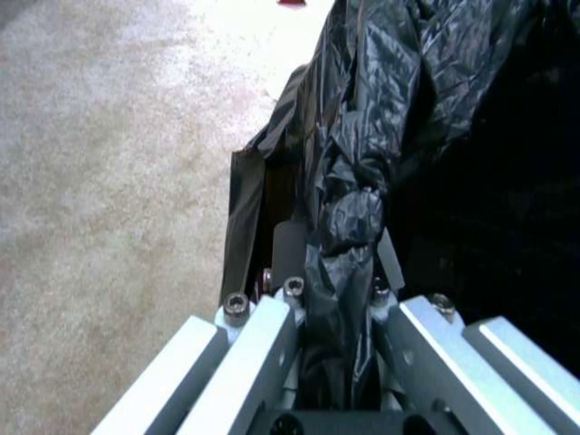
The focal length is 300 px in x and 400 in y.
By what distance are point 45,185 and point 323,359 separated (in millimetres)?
564

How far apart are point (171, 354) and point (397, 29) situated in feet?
0.332

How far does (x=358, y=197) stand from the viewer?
92mm

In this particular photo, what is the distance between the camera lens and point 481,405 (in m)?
0.059

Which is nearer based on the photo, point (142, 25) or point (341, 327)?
point (341, 327)

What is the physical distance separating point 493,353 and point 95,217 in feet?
1.753

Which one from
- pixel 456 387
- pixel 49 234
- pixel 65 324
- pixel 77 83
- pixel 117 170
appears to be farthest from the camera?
pixel 77 83

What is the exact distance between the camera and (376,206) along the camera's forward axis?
9.2cm

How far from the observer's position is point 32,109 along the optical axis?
1.772 ft

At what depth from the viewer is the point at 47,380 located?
356mm

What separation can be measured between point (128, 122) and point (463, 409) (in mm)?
641

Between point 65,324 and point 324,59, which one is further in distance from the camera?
point 65,324

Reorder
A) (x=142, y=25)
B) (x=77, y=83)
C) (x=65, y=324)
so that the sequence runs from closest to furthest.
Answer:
(x=65, y=324)
(x=77, y=83)
(x=142, y=25)

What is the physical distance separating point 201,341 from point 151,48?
0.763 m

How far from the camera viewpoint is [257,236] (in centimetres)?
13.5

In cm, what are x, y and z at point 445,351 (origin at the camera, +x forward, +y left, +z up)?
(7.1, -3.8, -2.5)

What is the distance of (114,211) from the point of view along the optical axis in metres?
0.479

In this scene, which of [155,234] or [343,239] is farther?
[155,234]

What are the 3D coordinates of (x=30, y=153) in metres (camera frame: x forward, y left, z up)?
(0.496, 0.438, 0.079)

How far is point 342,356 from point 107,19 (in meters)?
0.870

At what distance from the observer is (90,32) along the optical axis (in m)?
0.678

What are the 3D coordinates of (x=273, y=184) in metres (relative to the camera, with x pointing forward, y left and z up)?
(0.142, 0.007, 0.011)

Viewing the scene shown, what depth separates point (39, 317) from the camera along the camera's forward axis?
38.6 centimetres
